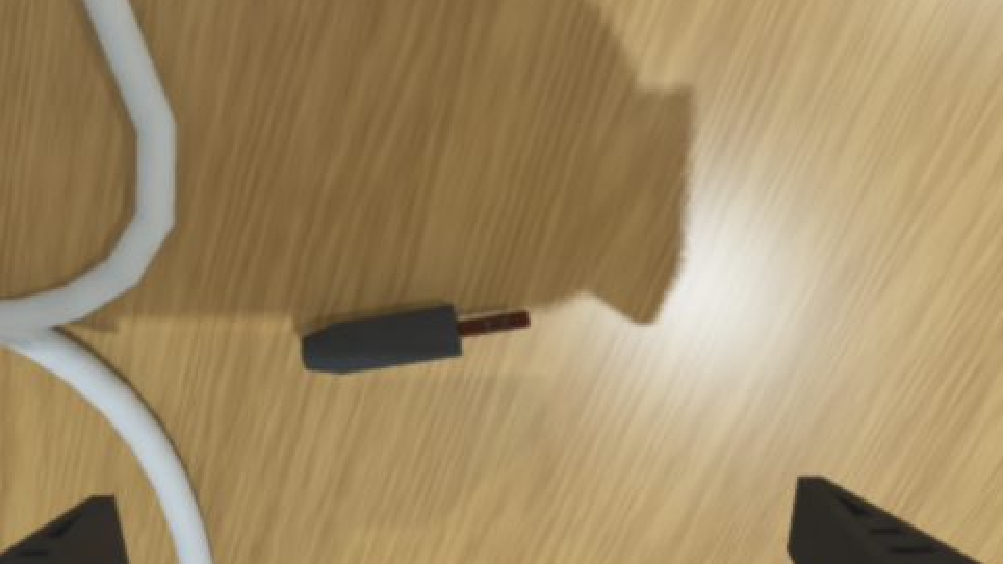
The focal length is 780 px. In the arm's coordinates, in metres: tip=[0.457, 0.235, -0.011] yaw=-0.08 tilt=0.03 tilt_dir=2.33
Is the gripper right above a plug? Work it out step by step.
Plug: at (398, 338)
Going straight down, the gripper lands at: (454, 376)
Error right in the image ≈ -0.010 m
Error up in the image ≈ 0.013 m
Image right, in the arm's axes = (cos(yaw), sin(yaw)) = (cos(-0.08), sin(-0.08)) = (0.997, -0.080)
Image up, in the arm's axes = (-sin(yaw), cos(yaw)) = (0.080, 0.997)
Move = error right · image right + error up · image up = -0.010 · (0.997, -0.080) + 0.013 · (0.080, 0.997) = (-0.009, 0.014) m
New position = tip + move = (0.457, 0.235) + (-0.009, 0.014) = (0.448, 0.249) m
Distance to move = √((-0.009)² + 0.014²) = 0.017 m
Lined up (within 0.02 m)? 0.017 < 0.02, so yes
